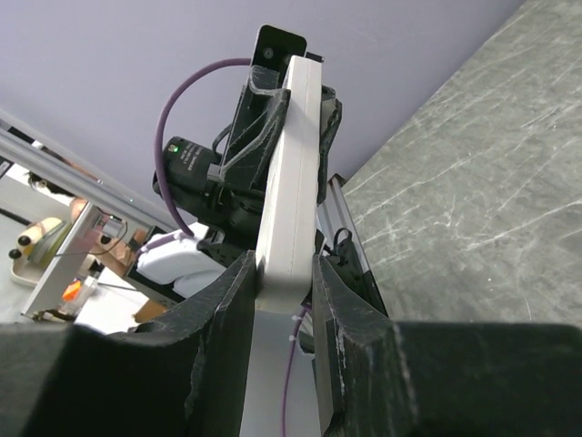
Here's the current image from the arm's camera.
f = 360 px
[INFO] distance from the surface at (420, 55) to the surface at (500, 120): 0.217 metres
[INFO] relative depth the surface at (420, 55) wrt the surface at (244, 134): 0.374 metres
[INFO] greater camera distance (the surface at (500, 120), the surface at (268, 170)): the surface at (500, 120)
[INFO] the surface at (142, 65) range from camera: 0.579 metres
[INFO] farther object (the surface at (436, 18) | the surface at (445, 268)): the surface at (436, 18)
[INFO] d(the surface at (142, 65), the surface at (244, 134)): 0.465 metres
